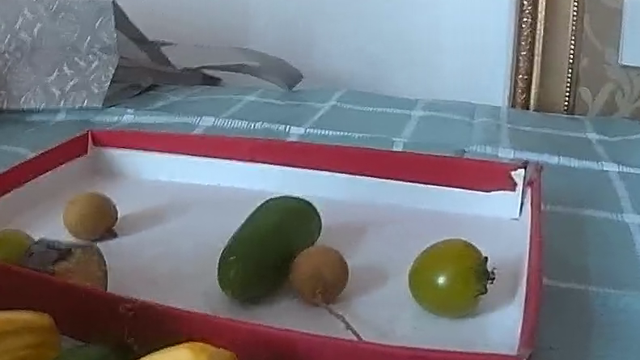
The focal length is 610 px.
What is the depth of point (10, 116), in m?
0.610
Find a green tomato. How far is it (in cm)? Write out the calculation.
Position in the image: (449, 277)
Endpoints: (426, 311), (472, 243)
Size in pixels = sqrt((472 - 426)^2 + (311 - 243)^2) = 82 px
True size ≈ 3.6 cm
Distance from the camera = focal length * true size / size in pixels = 610 * 3.6 / 82 = 26.8 cm
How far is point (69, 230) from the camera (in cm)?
32.1
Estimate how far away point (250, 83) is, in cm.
69.7
